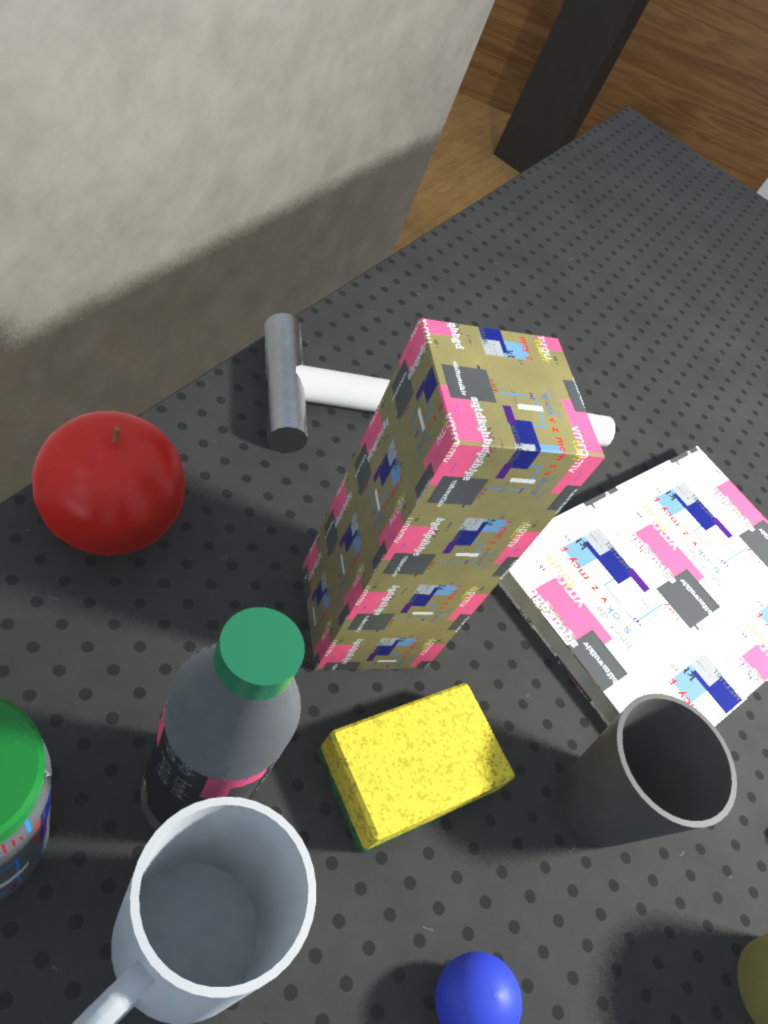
Prompt: How far is the box near (x=444, y=493) from me, looking through this camera?
Response: 34.0 centimetres

Prompt: How far is the book near (x=654, y=590) from me, looking through this camera?
Response: 57.0 centimetres

Prompt: How far is pixel (x=634, y=589) from me, looking through this camera?
Response: 56.5 centimetres

Prompt: How far is pixel (x=82, y=495) from me, looking through this camera?
Response: 41.4 centimetres

Prompt: How far is the ball near (x=478, y=991) from me, looking through this camera?
Response: 36.2 centimetres

Prompt: How far is the sponge near (x=413, y=765) from me, looking through this camera?
Response: 42.4 centimetres

Prompt: Depth-wise, which is further back, pixel (x=156, y=871) or pixel (x=274, y=756)?
Response: pixel (x=156, y=871)

